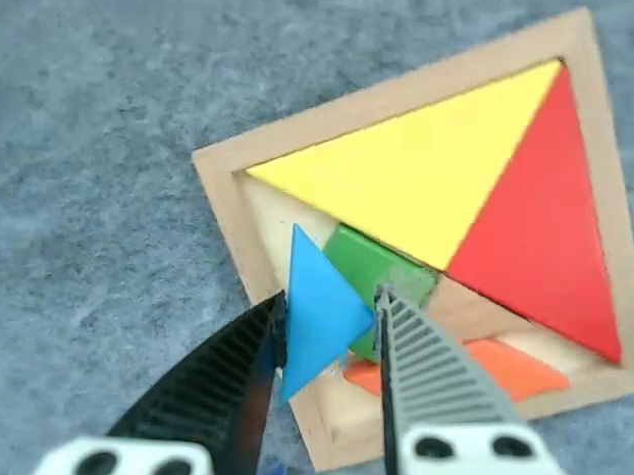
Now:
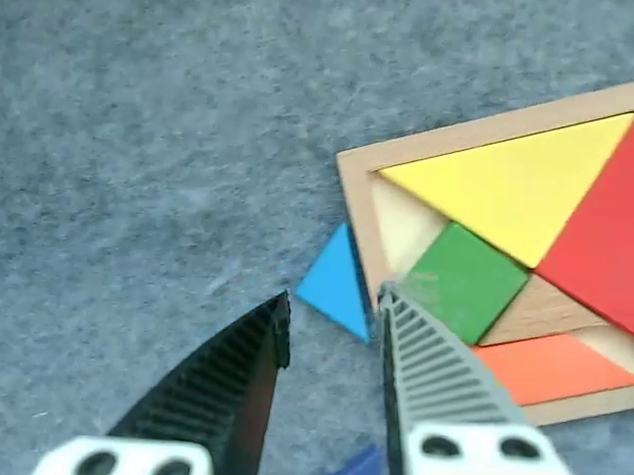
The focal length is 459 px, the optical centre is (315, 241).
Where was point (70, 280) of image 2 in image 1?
out of view
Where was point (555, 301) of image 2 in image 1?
[472, 302]
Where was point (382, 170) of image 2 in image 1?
[249, 169]
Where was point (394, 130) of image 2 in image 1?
[265, 113]
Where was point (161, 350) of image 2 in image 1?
[37, 389]
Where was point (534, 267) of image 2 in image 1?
[444, 269]
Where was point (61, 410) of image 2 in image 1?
out of view
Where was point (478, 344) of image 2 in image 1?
hidden
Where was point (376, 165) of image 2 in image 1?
[241, 164]
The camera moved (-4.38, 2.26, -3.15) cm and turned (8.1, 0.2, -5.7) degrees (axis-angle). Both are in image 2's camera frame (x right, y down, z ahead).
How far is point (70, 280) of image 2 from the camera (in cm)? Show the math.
Same point in image 1: out of view, so can't triangulate
Estimated depth ≈ 19.0 cm
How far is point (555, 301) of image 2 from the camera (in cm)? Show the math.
Same point in image 1: (472, 302)
Lens distortion: small
Without the rotation = (472, 302) rotated by (-8.1, -0.2, 5.7) degrees = (465, 385)
Disparity in x = 465 − 555 = -90 px
Pixels from centre = 465 − 315 = 150 px
Depth = (focal length × move right − pixels from centre × move ahead) ÷ disparity = (459 × (-4.38) − 150 × (-3.15)) ÷ (-90) = (-2010.42 − (-472.5)) ÷ (-90) = -1537.92 ÷ (-90) = 17.1 cm
